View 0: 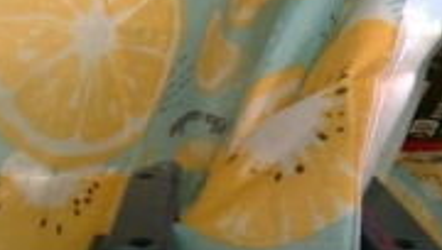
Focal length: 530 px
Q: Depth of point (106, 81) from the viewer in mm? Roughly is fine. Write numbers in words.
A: one hundred thirty-nine millimetres
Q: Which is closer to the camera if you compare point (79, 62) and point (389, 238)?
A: point (389, 238)
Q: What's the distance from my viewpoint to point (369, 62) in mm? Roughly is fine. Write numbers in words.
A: eighty-eight millimetres
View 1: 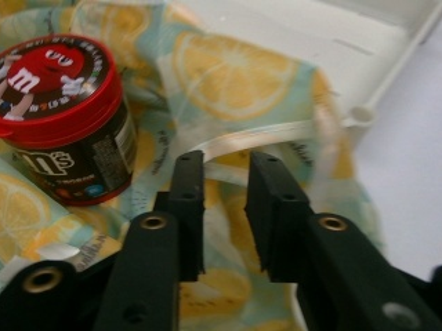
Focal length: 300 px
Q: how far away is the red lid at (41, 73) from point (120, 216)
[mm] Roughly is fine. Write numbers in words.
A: eighty-six millimetres
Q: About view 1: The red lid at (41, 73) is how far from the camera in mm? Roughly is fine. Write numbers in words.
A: one hundred thirty millimetres
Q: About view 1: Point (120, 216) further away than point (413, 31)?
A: no
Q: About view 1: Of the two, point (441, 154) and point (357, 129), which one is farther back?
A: point (441, 154)
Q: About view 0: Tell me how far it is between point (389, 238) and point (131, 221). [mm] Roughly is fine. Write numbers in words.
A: thirty-eight millimetres
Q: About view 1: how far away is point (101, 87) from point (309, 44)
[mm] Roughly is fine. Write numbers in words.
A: two hundred two millimetres
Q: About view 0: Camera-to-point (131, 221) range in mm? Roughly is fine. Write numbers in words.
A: eighty-one millimetres
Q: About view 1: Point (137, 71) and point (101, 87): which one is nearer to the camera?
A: point (101, 87)
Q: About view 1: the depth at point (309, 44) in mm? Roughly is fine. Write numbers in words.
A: two hundred sixty-seven millimetres
